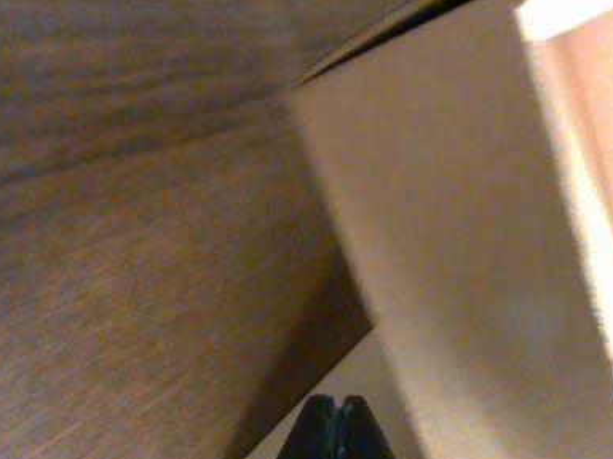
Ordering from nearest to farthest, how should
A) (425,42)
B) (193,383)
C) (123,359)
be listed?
(425,42), (123,359), (193,383)

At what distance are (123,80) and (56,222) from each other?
34mm

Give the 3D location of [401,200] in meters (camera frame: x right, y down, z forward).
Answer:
(0.016, -0.005, 0.084)

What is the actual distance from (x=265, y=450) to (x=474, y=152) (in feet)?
0.486

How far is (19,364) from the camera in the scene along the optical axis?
11.2 centimetres

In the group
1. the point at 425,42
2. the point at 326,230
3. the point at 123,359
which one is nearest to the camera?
the point at 425,42

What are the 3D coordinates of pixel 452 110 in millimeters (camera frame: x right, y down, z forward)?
(21, -17, 74)

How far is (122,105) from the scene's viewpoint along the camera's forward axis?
0.119 m

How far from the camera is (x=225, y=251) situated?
0.505ft

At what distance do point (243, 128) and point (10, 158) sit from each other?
63mm

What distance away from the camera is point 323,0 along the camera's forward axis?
0.168 meters

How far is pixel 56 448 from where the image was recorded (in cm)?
12.2

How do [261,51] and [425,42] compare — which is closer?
[425,42]

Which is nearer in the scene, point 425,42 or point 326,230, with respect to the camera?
point 425,42

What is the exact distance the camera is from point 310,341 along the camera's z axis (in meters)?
0.200

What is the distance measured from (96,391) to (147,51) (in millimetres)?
81

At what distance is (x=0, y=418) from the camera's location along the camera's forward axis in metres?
0.110

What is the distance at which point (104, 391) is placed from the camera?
0.424 ft

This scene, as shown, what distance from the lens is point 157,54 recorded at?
123mm

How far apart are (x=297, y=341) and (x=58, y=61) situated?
0.405ft

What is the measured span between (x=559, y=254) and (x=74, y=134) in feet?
0.316

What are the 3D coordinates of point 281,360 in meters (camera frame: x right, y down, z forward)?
(-0.009, 0.047, 0.187)

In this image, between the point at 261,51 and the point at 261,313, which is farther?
the point at 261,313
